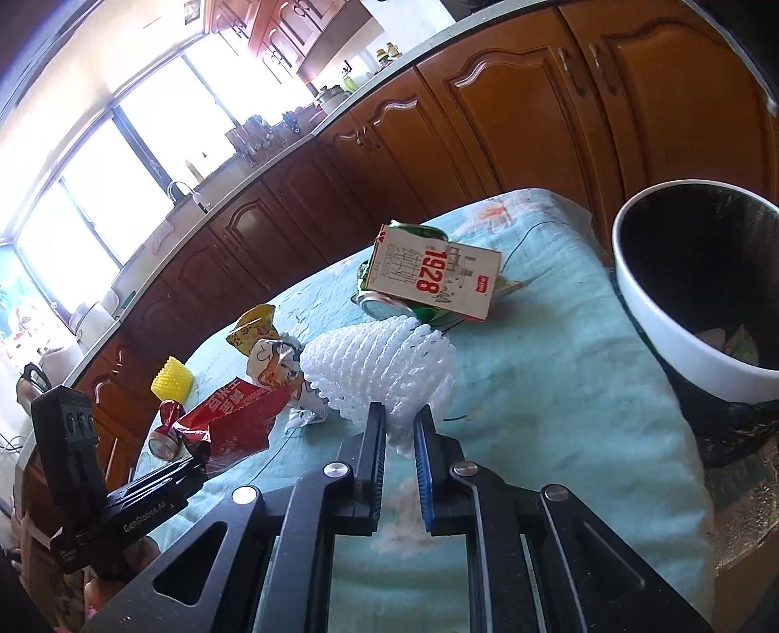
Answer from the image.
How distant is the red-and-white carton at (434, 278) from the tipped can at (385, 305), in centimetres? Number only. 4.5
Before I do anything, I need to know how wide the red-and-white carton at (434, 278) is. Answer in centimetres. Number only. 4.6
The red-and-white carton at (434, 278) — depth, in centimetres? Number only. 19.7
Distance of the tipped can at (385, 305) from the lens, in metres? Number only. 0.223
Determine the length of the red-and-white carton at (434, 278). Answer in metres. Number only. 0.085
